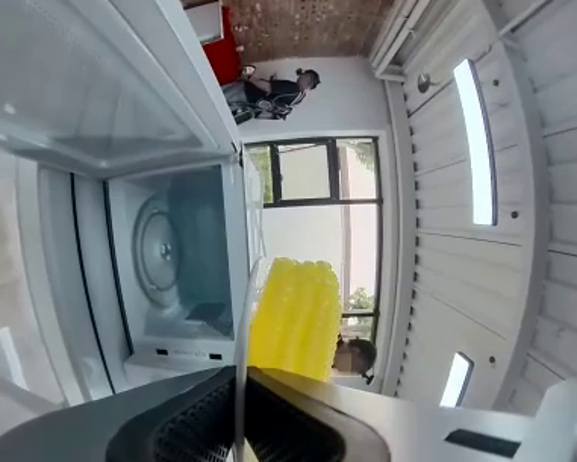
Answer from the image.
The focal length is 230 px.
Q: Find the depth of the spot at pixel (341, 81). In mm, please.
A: Its depth is about 2971 millimetres.
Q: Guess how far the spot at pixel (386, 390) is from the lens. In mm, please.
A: Close to 3023 millimetres.
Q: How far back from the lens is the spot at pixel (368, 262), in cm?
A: Its depth is about 335.6 centimetres.
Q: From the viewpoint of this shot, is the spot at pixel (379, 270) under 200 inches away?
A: yes
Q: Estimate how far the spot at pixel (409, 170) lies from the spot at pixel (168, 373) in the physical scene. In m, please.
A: 3.349 metres
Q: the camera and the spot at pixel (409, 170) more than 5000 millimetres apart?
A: no
